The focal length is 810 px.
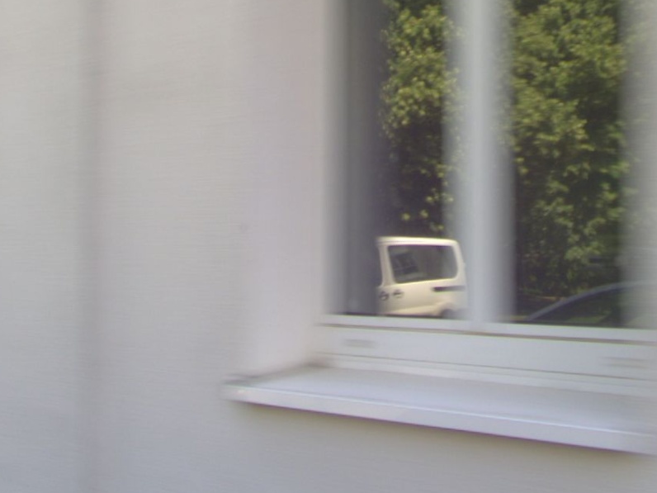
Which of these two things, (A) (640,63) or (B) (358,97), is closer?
(B) (358,97)

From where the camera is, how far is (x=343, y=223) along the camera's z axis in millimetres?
2662

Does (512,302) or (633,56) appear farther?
(633,56)

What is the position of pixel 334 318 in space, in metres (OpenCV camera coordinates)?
(0.02, 0.23, 2.68)

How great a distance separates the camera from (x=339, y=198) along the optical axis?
270 cm

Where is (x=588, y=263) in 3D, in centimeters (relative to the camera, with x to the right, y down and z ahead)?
(210, 14, 653)

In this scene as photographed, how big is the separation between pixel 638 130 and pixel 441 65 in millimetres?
1898

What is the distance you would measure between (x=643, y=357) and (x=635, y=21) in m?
2.60

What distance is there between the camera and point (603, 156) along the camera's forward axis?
6.46 m

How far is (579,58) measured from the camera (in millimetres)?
6964

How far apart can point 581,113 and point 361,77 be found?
413 centimetres

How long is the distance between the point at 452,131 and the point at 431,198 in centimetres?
79

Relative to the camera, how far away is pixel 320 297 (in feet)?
8.89

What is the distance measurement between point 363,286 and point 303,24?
95 cm

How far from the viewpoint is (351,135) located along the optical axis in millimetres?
2776

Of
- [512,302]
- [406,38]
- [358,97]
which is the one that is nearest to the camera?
[512,302]

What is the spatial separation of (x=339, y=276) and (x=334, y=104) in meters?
0.55

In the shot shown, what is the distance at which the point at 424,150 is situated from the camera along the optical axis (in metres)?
7.19

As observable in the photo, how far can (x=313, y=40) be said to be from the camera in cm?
266

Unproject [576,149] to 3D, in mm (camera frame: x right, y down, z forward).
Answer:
(2026, -763, 6581)

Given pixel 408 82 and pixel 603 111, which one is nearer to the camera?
pixel 603 111

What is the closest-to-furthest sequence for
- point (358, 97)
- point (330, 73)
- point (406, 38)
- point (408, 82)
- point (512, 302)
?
point (512, 302), point (330, 73), point (358, 97), point (406, 38), point (408, 82)

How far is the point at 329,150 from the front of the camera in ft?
8.82
